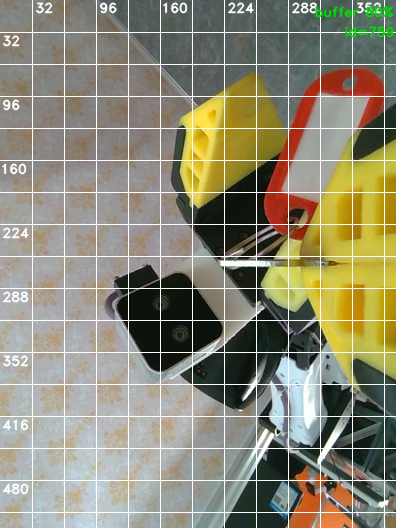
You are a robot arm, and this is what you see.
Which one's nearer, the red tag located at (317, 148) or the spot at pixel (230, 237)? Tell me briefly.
The red tag located at (317, 148) is in front.
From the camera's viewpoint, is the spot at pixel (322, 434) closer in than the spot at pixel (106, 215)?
Yes.
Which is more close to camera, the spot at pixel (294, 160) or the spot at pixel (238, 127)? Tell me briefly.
The spot at pixel (294, 160) is nearer the lens.
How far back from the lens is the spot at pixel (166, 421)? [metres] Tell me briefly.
Its depth is about 0.646 m.
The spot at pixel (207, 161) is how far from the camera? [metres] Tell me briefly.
That's 0.136 m.
